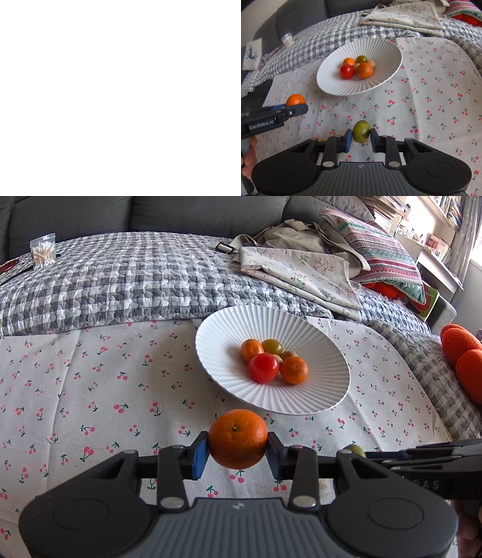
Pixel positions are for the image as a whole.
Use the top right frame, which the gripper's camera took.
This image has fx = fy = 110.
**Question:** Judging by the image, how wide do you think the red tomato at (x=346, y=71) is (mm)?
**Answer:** 35

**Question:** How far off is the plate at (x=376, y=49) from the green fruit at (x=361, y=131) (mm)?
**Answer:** 240

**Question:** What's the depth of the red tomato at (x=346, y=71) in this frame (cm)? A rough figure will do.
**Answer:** 25

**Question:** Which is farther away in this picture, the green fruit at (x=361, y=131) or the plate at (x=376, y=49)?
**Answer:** plate

